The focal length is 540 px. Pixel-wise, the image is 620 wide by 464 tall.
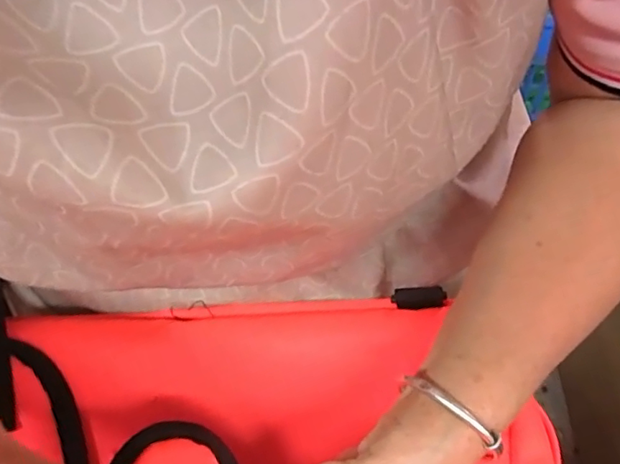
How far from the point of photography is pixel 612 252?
20.9 centimetres

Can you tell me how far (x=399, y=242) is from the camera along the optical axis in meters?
0.306

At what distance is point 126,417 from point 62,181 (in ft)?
0.541

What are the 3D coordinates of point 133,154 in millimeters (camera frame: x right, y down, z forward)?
(-45, -19, 153)

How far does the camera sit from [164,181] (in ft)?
0.506

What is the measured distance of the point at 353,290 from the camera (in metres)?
0.310

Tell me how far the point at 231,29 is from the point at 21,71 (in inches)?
2.08

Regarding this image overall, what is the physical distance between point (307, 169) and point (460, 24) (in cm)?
6.9

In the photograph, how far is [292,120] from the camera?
0.147 metres

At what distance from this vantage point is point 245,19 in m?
0.149

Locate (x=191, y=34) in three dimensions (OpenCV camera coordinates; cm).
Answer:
(-3.1, -5.2, 16.0)

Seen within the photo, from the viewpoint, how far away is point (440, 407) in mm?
190

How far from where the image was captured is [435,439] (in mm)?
181

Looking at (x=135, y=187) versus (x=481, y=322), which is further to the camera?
(x=481, y=322)

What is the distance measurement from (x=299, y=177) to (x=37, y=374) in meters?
0.203

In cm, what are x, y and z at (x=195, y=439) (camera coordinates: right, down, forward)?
(-4.8, 8.9, 22.5)

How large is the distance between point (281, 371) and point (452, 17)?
0.182m

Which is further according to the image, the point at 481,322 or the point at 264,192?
the point at 481,322

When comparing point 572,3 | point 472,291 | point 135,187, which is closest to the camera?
point 135,187

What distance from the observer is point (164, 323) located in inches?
11.77

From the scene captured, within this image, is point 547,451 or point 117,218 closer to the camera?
point 117,218

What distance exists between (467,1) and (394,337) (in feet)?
0.537

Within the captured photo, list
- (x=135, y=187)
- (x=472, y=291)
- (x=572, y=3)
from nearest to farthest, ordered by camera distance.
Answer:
(x=135, y=187) < (x=572, y=3) < (x=472, y=291)
